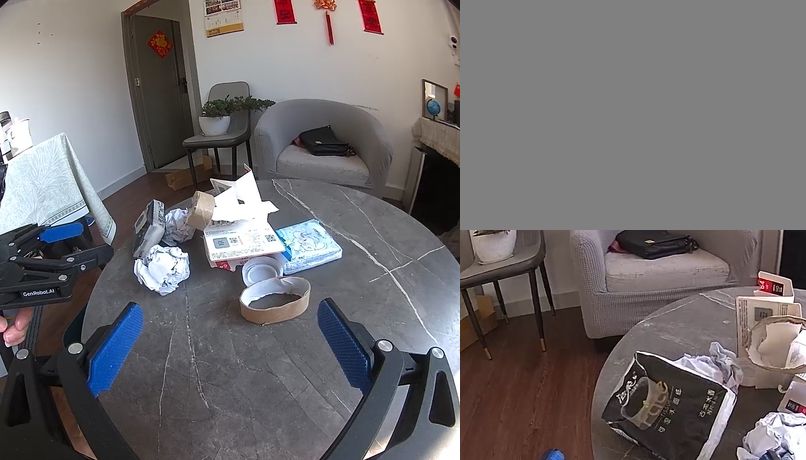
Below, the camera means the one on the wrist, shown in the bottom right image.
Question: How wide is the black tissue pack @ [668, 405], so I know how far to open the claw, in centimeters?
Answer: 7.3 centimeters.

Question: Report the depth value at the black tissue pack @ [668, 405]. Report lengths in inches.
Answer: 6.9 inches.

